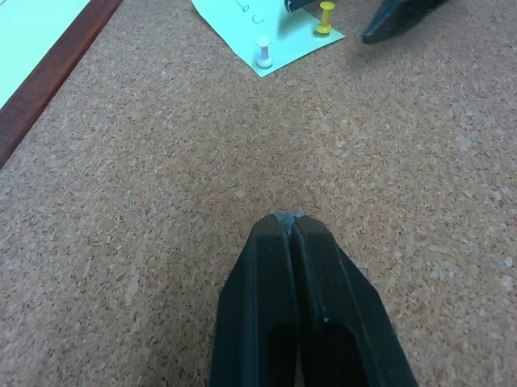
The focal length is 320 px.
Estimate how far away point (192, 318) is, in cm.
9.1
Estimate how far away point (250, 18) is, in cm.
17.0
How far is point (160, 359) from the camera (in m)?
0.086
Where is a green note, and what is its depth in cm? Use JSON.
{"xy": [241, 20], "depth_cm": 17.0}
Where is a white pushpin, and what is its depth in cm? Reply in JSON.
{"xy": [264, 60], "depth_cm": 14.7}
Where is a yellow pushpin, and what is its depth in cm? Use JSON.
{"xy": [324, 28], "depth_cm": 15.5}
